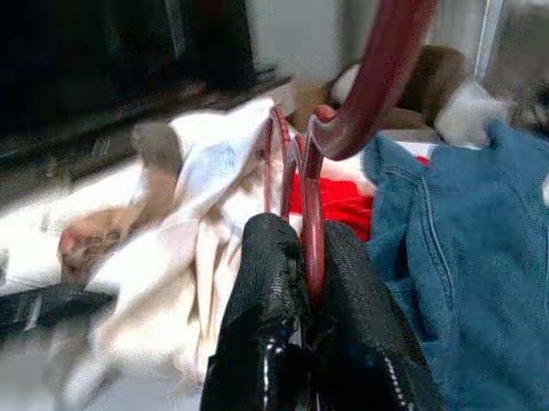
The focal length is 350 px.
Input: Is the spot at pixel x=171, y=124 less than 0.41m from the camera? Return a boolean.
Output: True
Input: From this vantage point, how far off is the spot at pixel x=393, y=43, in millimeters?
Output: It's roughly 49mm from the lens.
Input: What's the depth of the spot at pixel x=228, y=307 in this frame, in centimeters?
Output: Somewhere near 7cm.
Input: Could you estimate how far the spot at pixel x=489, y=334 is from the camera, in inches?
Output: 9in.
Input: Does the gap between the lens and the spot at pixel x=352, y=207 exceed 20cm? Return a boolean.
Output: True
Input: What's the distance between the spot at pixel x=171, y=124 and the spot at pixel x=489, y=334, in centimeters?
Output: Around 28cm, point to point.
